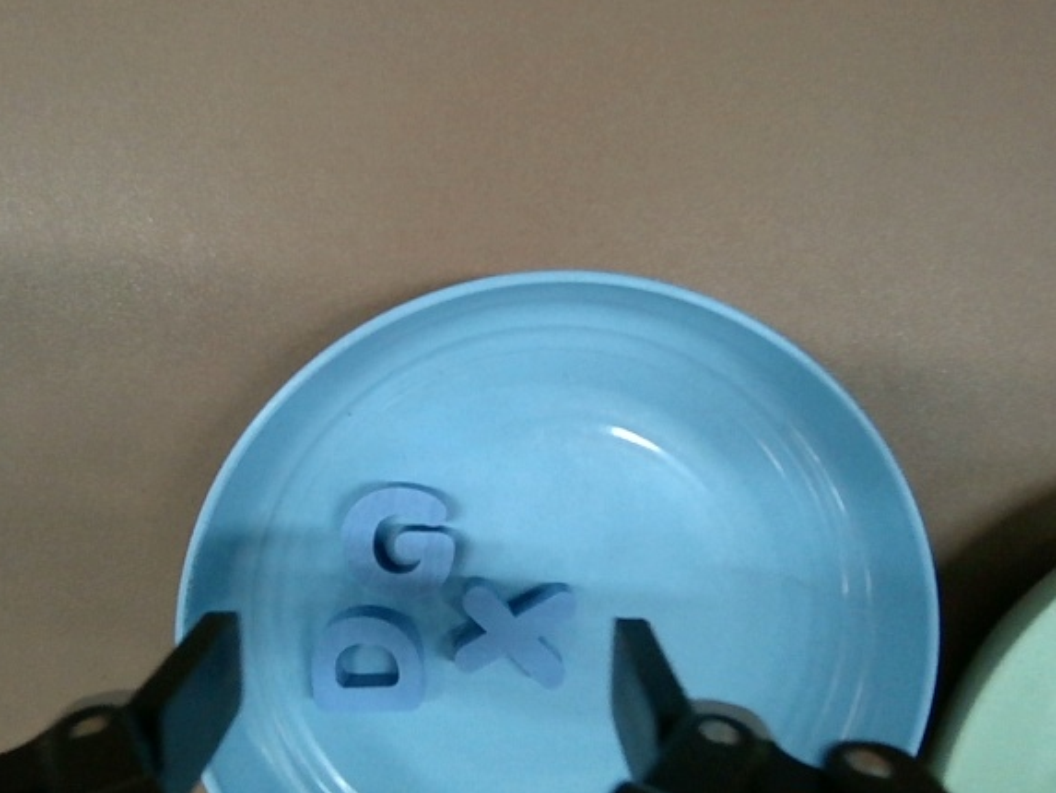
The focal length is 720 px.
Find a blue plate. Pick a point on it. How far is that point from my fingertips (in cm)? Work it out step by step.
Where the fingertips would meet: pixel (427, 657), depth ≈ 16.4 cm
Blue plate: pixel (743, 548), depth ≈ 20.2 cm
Forward = object depth − fingertip depth = 20.2 − 16.4 = 3.8 cm
Right of the fingertips ≈ 8.7 cm
Down from the fingertips ≈ -1.7 cm
Total distance = √(forward² + right² + down²) = √(3.8² + 8.7² + (-1.7)²) = 9.6 cm
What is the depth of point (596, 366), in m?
0.193
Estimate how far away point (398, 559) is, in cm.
20.0
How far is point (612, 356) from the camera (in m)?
0.191
